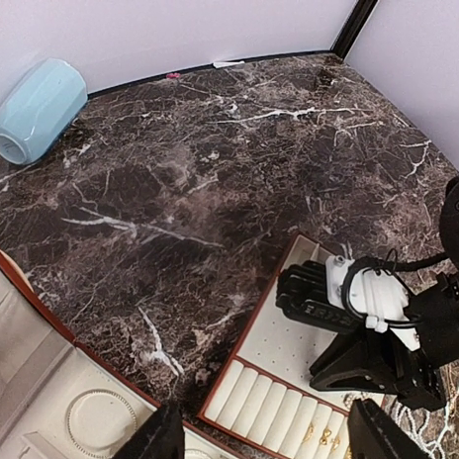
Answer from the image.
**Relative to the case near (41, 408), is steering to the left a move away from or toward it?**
toward

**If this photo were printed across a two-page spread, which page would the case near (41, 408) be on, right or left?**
left

